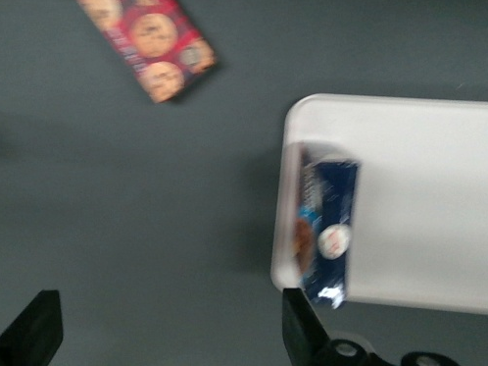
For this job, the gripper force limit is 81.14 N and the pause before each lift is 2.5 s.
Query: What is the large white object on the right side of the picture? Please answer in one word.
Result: Tray
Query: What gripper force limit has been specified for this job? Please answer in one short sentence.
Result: The gripper force limit is 81.14 N.
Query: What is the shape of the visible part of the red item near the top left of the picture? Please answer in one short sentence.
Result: It is rectangular.
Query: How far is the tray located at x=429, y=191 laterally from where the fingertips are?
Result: 29.7 cm right
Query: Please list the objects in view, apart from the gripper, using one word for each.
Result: Tray, packet, box
